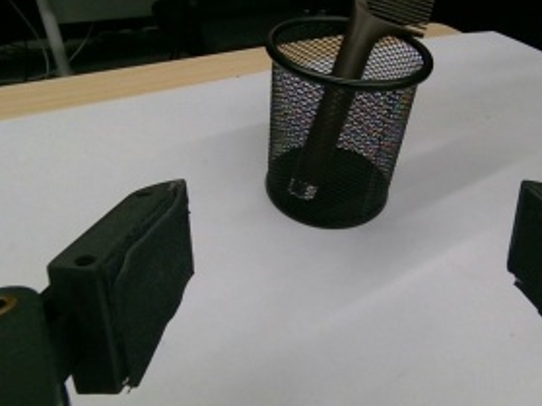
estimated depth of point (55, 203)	27.0 cm
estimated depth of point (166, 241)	9.0 cm
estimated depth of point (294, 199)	25.8 cm
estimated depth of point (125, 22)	198.6 cm
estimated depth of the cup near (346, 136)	21.7 cm
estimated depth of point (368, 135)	21.5 cm
